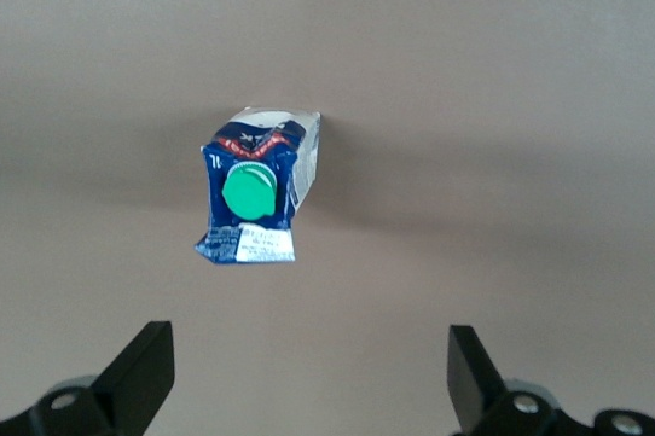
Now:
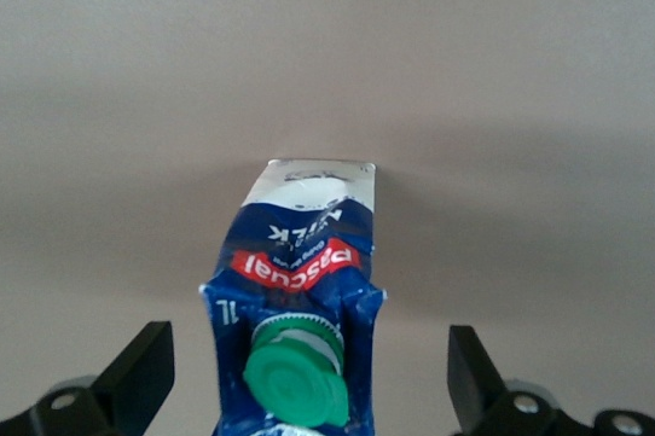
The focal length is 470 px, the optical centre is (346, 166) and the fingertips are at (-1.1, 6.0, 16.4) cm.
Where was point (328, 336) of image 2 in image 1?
[267, 174]
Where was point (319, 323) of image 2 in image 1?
[263, 168]
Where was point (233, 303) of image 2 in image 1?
[218, 157]
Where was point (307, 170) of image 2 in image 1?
[269, 110]
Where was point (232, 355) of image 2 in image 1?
[216, 183]
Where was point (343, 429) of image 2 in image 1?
[273, 218]
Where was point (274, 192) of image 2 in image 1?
[245, 117]
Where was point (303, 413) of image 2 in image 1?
[252, 210]
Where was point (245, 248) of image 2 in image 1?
[226, 138]
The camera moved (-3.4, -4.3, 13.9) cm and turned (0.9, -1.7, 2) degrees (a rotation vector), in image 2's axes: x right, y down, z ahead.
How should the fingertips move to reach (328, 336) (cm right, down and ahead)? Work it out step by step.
Same point in image 1: (267, 174)
Lens distortion: small
Without the rotation = (267, 174) rotated by (-0.9, 1.7, -2) degrees = (282, 184)
Shift in y = 184 - 336 = -152 px
Pixels from centre = 184 - 166 = 18 px
Depth = (focal length * move down - pixels from centre * move ahead) / shift = (470 * (-4.3) - 18 * 13.9) / (-152) = (-2021 - 250.2) / (-152) = -2271.2 / (-152) = 14.9 cm
Right of the camera = (x - centre x) * depth / focal length = (328 - 346) * 14.9 / 470 = -0.6 cm
Down from the camera = (y - centre y) * depth / focal length = (336 - 166) * 14.9 / 470 = 5.4 cm
From the fingertips = (right, down, depth) - fingertips = (-0.6, 5.4, 14.9) - (-1.1, 6.0, 16.4) = (0.5, -0.6, -1.5) cm
Between the fingers? yes
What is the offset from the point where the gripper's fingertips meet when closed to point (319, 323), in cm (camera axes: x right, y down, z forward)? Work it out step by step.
Same point in image 1: (263, 168)
Lens distortion: small
Without the rotation = (263, 168) rotated by (-0.9, 1.7, -2) degrees = (278, 178)
Shift in y = 178 - 323 = -145 px
Pixels from centre = 178 - 166 = 12 px
Depth = (focal length * move down - pixels from centre * move ahead) / shift = (470 * (-4.3) - 12 * 13.9) / (-145) = (-2021 - 166.8) / (-145) = -2187.8 / (-145) = 15.1 cm
Right of the camera = (x - centre x) * depth / focal length = (319 - 346) * 15.1 / 470 = -0.9 cm
Down from the camera = (y - centre y) * depth / focal length = (323 - 166) * 15.1 / 470 = 5.0 cm
From the fingertips = (right, down, depth) - fingertips = (-0.9, 5.0, 15.1) - (-1.1, 6.0, 16.4) = (0.2, -1.0, -1.3) cm
Between the fingers? maybe
